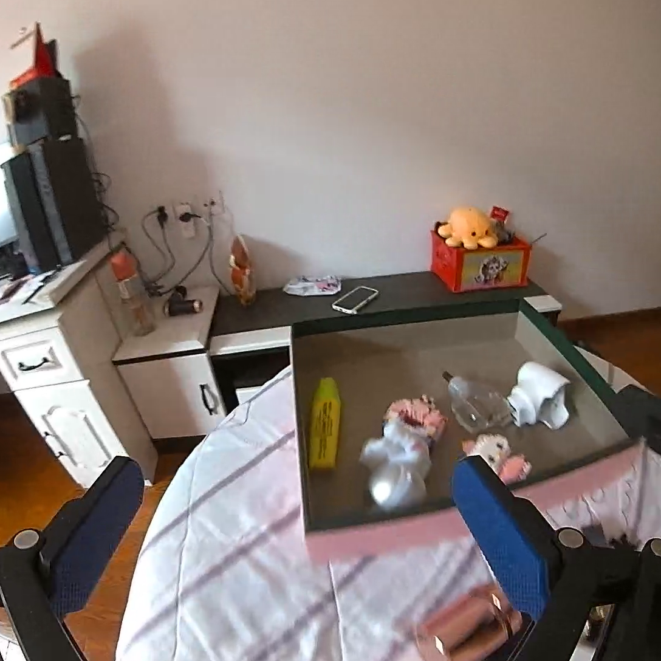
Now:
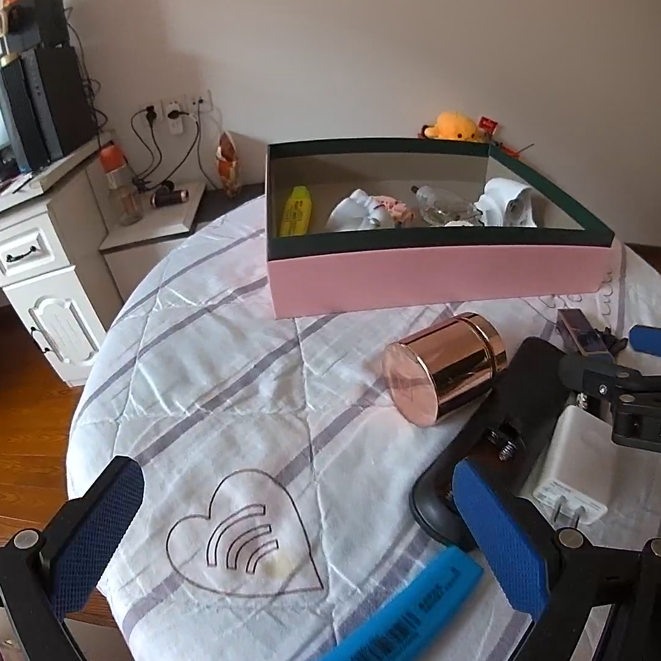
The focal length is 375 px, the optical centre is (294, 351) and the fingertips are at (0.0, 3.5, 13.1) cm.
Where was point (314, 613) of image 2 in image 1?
out of view
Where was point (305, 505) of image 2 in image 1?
out of view
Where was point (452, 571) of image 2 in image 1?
out of view
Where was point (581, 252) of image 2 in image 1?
[607, 463]
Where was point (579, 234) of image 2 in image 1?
[606, 450]
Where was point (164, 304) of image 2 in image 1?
[197, 537]
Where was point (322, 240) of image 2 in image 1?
[356, 516]
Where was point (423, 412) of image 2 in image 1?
out of view
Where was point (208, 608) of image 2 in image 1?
out of view
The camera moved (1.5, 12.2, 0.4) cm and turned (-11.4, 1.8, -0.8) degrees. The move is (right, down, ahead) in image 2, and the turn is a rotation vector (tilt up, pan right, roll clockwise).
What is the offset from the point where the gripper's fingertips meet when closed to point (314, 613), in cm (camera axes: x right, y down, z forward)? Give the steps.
Same point in image 1: out of view, so can't triangulate
Depth by eye ~ 12.2 cm
Right of the camera ~ 0.8 cm
Down from the camera ~ 10.4 cm
Offset = (right, down, depth) - fingertips = (0.8, 10.4, 12.2) - (0.0, 3.5, 13.1) = (0.8, 6.9, -0.9) cm
Would the fingertips close on that exact spot? no
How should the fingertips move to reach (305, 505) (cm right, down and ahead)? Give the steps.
Same point in image 1: out of view, so can't triangulate
Depth by eye ~ 15.7 cm
Right of the camera ~ 0.5 cm
Down from the camera ~ 6.9 cm
Offset = (right, down, depth) - fingertips = (0.5, 6.9, 15.7) - (0.0, 3.5, 13.1) = (0.5, 3.4, 2.6) cm
Would the fingertips close on that exact spot? no
